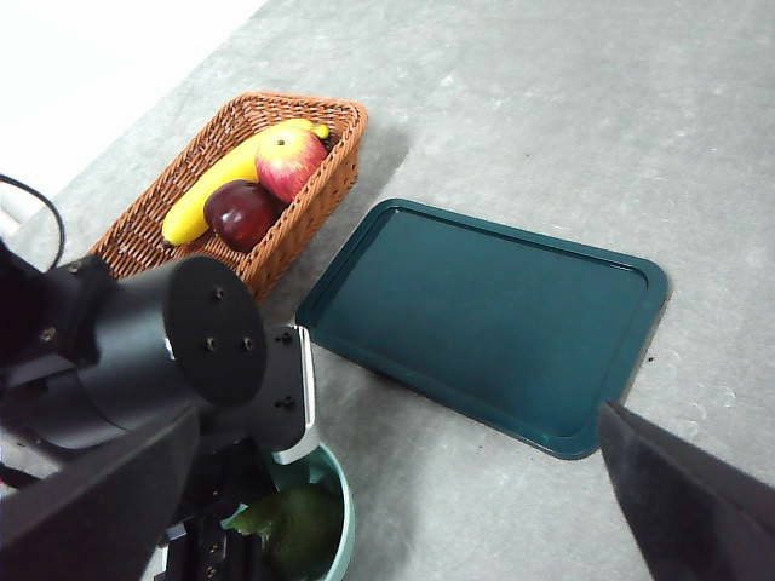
How far are the pincers' tips from the dark teal tray located at (x=512, y=326)? Round it.
Roughly 30 centimetres.

